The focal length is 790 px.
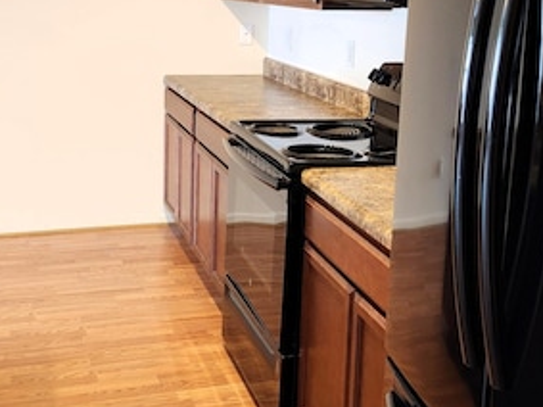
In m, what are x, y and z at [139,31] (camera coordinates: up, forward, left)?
(0.98, 4.46, 0.76)

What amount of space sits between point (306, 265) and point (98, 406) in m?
0.98

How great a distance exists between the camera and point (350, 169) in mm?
2303

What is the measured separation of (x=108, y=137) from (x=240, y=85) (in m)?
0.89

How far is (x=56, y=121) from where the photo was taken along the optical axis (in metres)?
4.45

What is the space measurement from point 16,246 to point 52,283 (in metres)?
0.62

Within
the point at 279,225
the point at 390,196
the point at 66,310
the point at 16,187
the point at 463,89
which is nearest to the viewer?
the point at 463,89

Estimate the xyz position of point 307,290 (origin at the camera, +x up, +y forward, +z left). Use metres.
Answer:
(-0.25, 2.34, -0.10)

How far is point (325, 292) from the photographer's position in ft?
7.27

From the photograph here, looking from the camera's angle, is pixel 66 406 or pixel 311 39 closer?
pixel 66 406

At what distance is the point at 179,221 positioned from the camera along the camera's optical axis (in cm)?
434

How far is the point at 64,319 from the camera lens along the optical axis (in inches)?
138

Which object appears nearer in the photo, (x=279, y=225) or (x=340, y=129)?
(x=279, y=225)

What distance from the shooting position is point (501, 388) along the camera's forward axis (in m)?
1.08

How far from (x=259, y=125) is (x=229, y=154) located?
0.53 ft

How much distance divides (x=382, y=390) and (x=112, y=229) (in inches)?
122

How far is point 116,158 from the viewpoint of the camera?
15.1 feet

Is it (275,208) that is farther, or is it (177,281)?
(177,281)

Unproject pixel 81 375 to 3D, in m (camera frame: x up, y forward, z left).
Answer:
(-0.63, 3.01, 0.71)

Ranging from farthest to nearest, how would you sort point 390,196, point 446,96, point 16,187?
point 16,187 > point 390,196 > point 446,96

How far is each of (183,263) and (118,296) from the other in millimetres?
535

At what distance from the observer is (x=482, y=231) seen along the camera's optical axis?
1.03 metres

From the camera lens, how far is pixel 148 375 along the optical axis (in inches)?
119
